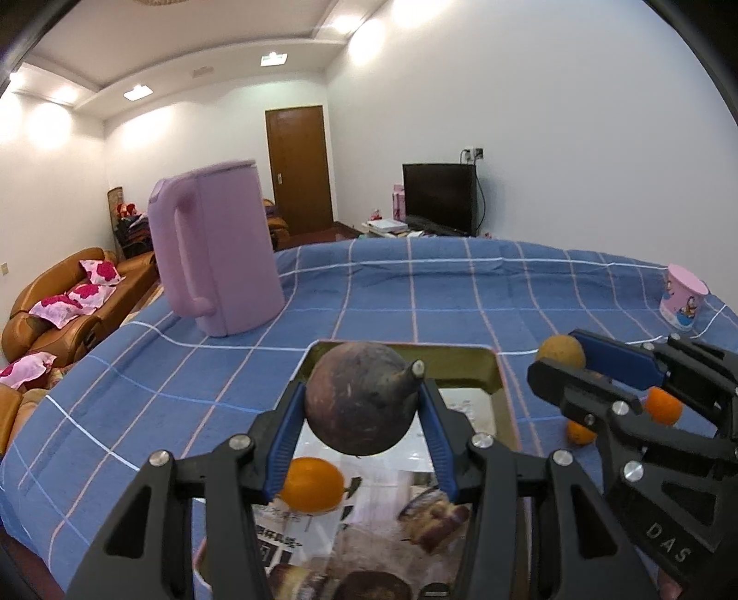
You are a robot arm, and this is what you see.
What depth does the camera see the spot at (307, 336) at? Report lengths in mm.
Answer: About 318 mm from the camera.
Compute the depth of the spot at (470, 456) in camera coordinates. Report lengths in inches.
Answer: Roughly 2.8 in from the viewpoint.
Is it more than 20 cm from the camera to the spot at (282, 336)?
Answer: yes
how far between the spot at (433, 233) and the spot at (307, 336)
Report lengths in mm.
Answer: Just about 1715 mm.
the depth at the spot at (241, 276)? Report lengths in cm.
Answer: 32.3 cm.
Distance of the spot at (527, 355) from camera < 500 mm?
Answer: yes
